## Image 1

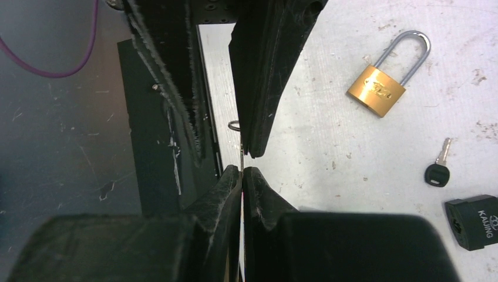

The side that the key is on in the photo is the right.
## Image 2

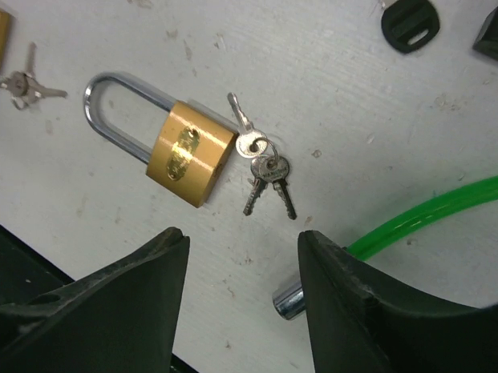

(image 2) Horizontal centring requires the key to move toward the left.
